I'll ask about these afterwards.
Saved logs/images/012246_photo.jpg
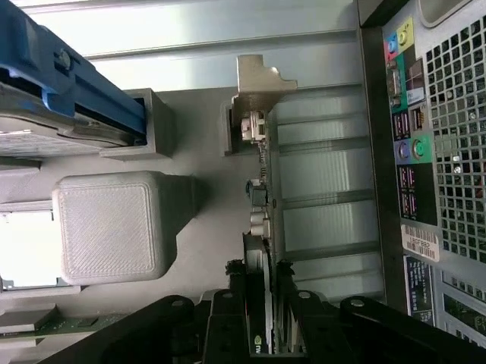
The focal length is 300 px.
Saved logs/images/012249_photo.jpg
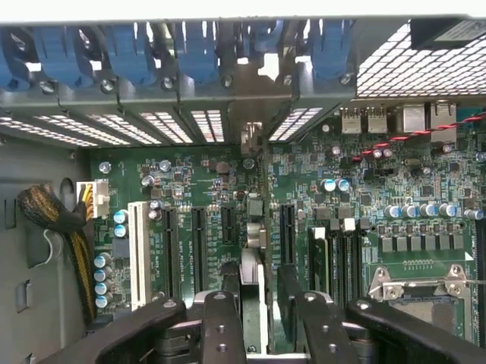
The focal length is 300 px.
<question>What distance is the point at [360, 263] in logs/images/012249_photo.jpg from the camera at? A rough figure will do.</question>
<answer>It's roughly 21 cm from the lens.</answer>
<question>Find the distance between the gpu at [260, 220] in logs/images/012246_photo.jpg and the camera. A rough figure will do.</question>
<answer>Maybe 15 cm.</answer>
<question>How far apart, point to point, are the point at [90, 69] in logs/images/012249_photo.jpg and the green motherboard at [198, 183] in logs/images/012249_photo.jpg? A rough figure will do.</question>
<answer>Just about 12 cm.</answer>
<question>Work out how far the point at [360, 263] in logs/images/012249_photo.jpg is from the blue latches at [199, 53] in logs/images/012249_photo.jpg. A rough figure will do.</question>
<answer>I'd say 18 cm.</answer>
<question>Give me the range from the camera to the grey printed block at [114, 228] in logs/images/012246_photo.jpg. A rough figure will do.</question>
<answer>Looks like 7 cm.</answer>
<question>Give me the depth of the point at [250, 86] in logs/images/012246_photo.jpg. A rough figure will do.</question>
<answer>Close to 10 cm.</answer>
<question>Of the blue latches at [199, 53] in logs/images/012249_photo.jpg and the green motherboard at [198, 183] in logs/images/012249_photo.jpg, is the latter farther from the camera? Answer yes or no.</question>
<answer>yes</answer>
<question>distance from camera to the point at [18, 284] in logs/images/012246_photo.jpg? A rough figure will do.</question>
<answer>I'd estimate 20 cm.</answer>
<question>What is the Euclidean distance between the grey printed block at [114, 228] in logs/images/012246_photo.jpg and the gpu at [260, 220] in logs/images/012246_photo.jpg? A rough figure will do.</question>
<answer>roughly 9 cm</answer>
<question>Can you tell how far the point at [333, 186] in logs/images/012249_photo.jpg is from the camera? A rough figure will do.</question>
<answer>The point at [333, 186] in logs/images/012249_photo.jpg sits about 21 cm away.</answer>
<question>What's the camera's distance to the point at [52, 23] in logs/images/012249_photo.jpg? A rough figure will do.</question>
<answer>Depth: 6 cm.</answer>
